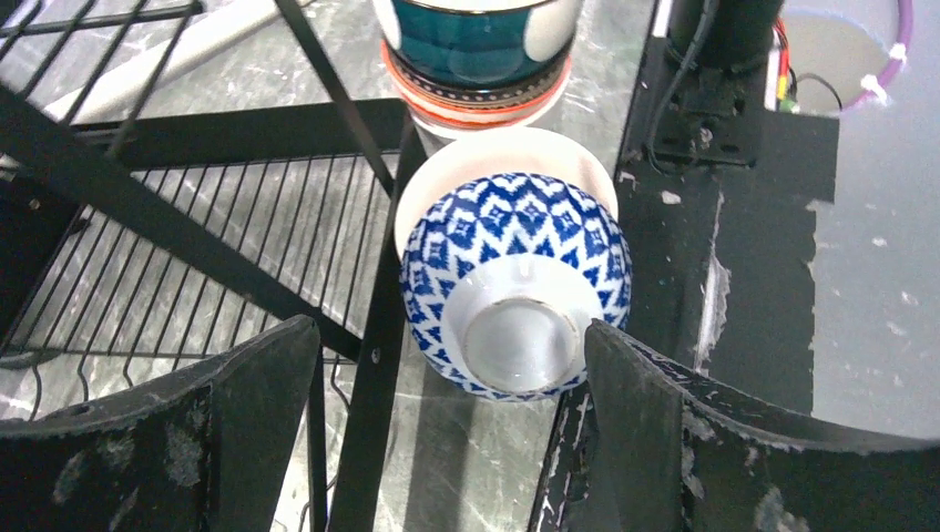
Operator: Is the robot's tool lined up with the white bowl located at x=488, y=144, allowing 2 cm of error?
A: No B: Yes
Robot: A: No
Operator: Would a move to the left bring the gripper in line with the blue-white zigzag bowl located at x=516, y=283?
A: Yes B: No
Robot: B: No
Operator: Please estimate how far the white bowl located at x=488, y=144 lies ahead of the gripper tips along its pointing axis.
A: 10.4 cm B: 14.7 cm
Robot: B: 14.7 cm
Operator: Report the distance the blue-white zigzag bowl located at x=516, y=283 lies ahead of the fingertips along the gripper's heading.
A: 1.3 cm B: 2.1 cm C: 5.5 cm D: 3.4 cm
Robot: D: 3.4 cm
